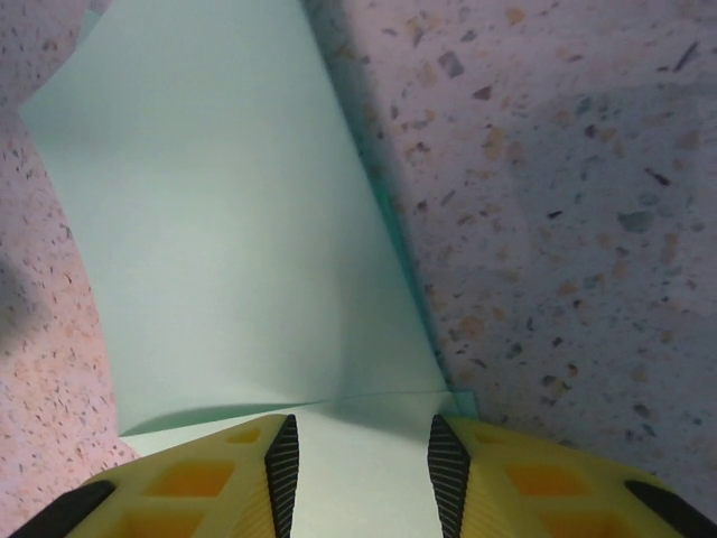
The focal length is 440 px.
What's nearer the camera in this picture, the point at <39, 372> or the point at <342, 131>?
(A) the point at <342, 131> (B) the point at <39, 372>
Answer: (A) the point at <342, 131>
How far does the camera sit from the point at <511, 34>?
(A) 4 centimetres (B) 3 centimetres (C) 7 centimetres
Answer: (C) 7 centimetres
Tell me the distance from the viewpoint to the point at <659, 334>.
(A) 11 centimetres (B) 7 centimetres
Answer: (B) 7 centimetres
depth of the point at <657, 436>
(A) 8 centimetres (B) 16 centimetres
Answer: (A) 8 centimetres
the depth at the point at <229, 448>?
(A) 14 centimetres (B) 7 centimetres (C) 28 centimetres (D) 54 centimetres
Answer: (B) 7 centimetres
